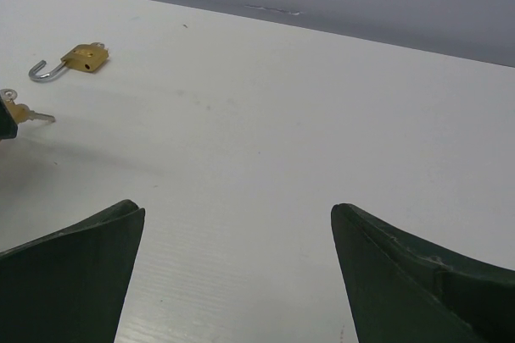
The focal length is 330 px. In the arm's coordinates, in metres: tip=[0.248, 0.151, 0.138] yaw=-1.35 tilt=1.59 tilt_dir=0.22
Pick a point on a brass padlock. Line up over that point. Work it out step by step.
Brass padlock: pixel (86, 57)
Spot straight below the gripper: (225, 311)
Gap right in the picture ≈ -0.197 m
Gap up in the picture ≈ 0.313 m
Picture right, in the arm's axes = (cos(yaw), sin(yaw)) = (cos(-1.35), sin(-1.35)) = (0.219, -0.976)
Picture up, in the arm's axes = (-sin(yaw), cos(yaw)) = (0.976, 0.219)
Move = gap right · picture right + gap up · picture up = -0.197 · (0.219, -0.976) + 0.313 · (0.976, 0.219) = (0.262, 0.261) m
Target = tip + move = (0.248, 0.151) + (0.262, 0.261) = (0.510, 0.412) m
Distance to move = √(0.262² + 0.261²) = 0.370 m
Lined up to begin with (within 0.02 m)? 0.370 ≥ 0.02, so no
